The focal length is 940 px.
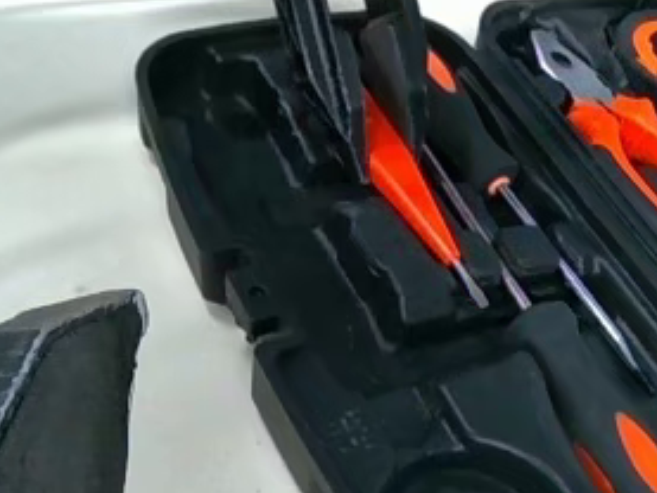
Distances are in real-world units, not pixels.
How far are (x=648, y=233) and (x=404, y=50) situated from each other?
0.104m

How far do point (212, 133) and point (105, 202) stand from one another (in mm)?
43

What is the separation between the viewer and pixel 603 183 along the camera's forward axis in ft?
1.095

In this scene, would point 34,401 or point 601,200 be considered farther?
point 601,200

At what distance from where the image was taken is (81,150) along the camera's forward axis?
1.093 ft

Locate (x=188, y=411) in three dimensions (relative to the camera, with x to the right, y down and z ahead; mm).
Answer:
(-40, 48, 271)

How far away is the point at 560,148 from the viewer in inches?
13.57

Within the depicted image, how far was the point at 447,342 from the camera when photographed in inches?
11.32

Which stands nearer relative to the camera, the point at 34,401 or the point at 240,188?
the point at 34,401

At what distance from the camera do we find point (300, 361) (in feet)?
0.881

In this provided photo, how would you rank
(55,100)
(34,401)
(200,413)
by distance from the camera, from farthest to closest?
(55,100), (200,413), (34,401)

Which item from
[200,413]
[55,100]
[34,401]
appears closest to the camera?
[34,401]

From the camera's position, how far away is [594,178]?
1.099ft

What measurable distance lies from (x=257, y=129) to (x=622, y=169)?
134mm

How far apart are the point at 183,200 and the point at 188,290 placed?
29 mm

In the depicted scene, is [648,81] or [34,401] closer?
[34,401]

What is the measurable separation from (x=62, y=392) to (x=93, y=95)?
0.959 feet

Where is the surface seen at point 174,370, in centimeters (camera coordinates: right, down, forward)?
(-4.5, 3.7, 27.9)

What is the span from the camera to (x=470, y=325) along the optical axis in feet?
0.954

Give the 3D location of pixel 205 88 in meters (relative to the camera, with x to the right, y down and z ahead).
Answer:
(-0.043, -0.056, 0.339)

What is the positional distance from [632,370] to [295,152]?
5.27 inches

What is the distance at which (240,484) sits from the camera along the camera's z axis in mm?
258

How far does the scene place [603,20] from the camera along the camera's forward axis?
0.416 metres
